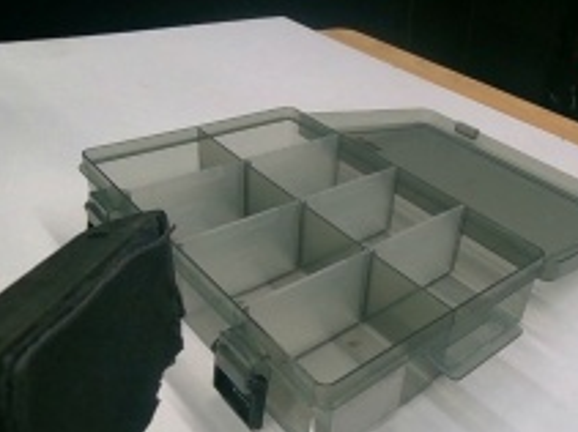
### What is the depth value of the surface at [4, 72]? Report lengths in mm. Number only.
517

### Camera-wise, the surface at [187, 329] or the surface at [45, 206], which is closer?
surface at [187, 329]

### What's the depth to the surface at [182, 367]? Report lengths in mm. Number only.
253

